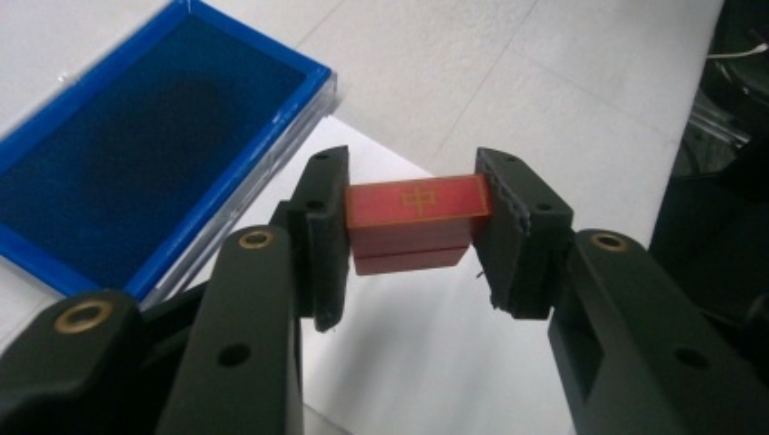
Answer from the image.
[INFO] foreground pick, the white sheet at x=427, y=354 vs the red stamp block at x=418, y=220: The red stamp block
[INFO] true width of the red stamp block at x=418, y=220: 3 cm
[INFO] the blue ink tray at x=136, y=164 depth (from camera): 15 cm
